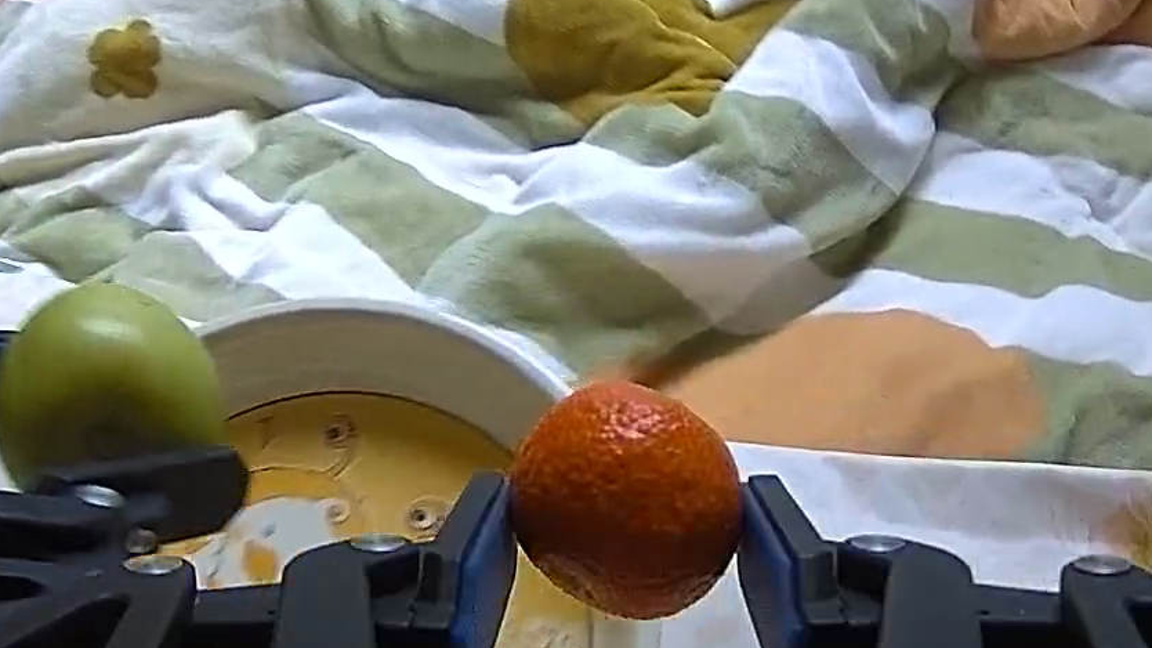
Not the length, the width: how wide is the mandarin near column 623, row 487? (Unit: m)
0.031 m
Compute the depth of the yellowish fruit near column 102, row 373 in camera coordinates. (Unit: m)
0.178 m
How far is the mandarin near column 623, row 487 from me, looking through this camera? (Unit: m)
0.126 m
